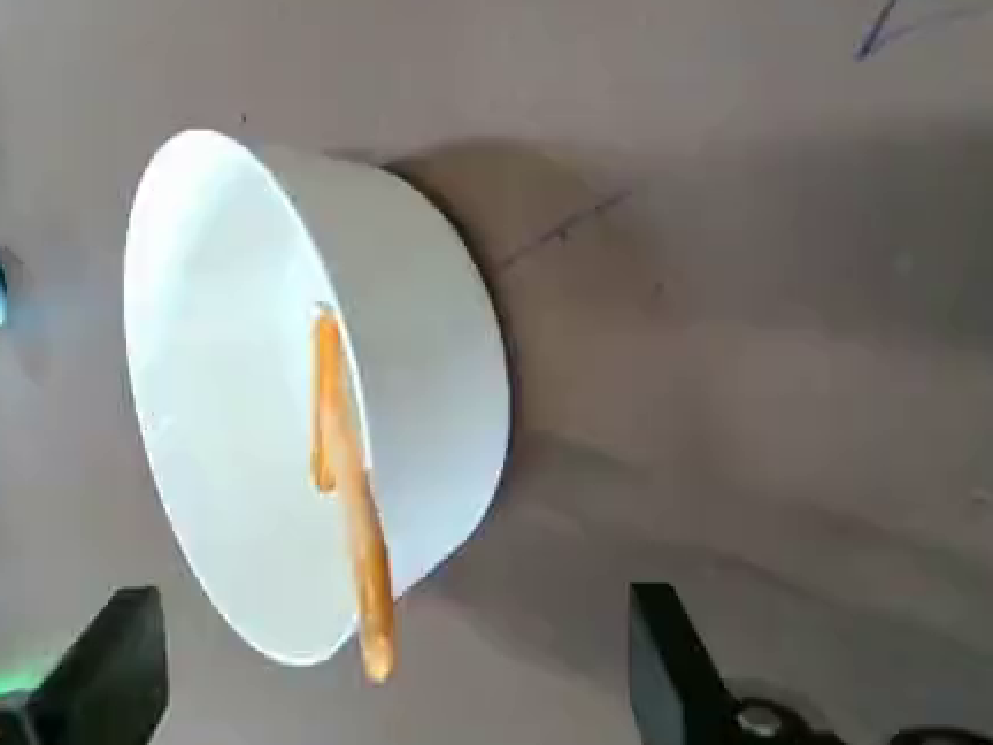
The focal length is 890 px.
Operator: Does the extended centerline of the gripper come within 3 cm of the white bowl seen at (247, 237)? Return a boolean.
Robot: false
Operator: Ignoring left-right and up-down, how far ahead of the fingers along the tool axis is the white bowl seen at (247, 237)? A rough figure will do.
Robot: Approximately 3 in.
